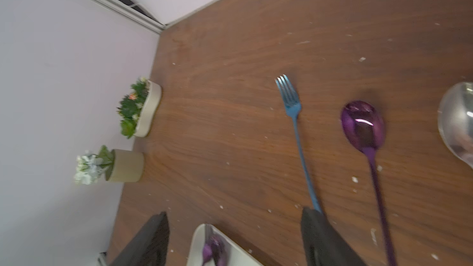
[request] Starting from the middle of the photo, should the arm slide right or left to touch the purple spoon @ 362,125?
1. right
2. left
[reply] 1
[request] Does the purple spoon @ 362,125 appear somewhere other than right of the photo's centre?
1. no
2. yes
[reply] 1
